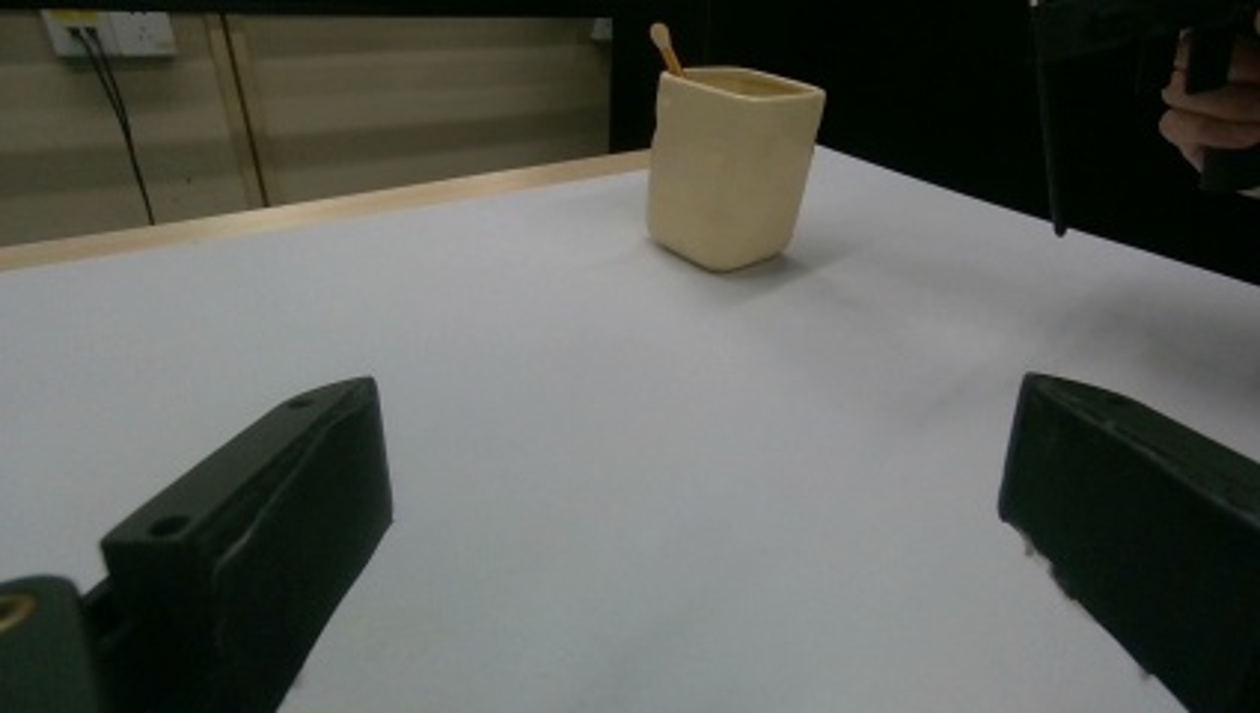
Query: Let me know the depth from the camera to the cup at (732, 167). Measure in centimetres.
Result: Roughly 37.4 centimetres.
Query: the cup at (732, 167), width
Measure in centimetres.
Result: Roughly 9.8 centimetres.
